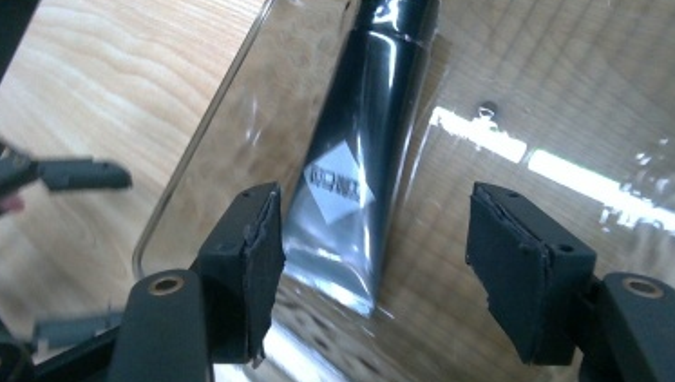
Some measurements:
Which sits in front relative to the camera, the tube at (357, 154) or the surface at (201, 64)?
the tube at (357, 154)
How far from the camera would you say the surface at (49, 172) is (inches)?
approx. 7.7 in
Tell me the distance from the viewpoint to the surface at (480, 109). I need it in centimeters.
approx. 18.4 cm
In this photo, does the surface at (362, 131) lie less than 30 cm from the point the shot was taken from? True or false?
true
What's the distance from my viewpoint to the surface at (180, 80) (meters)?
approx. 0.256 m
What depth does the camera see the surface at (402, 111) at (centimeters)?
approx. 17.0 cm
